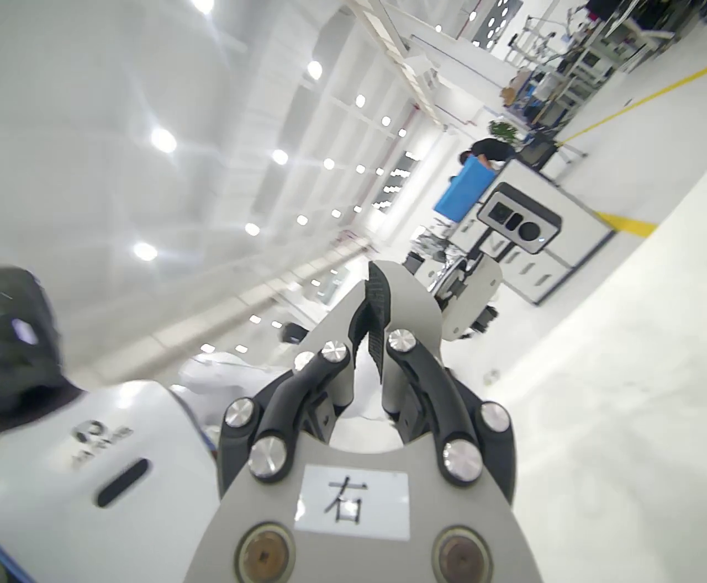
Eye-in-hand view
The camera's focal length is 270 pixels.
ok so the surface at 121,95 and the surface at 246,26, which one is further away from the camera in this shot The surface at 246,26
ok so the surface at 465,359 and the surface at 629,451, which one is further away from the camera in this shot The surface at 465,359
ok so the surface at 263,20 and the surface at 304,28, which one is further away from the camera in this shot The surface at 304,28
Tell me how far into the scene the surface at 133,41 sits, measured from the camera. 1.90 m
